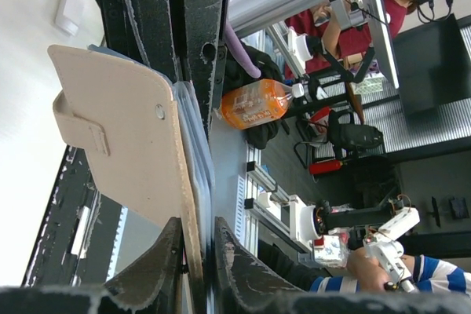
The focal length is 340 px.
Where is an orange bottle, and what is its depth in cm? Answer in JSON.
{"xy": [256, 104], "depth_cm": 82.3}
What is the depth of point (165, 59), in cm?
17.4
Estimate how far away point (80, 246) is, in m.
0.47
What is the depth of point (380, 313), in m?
0.03
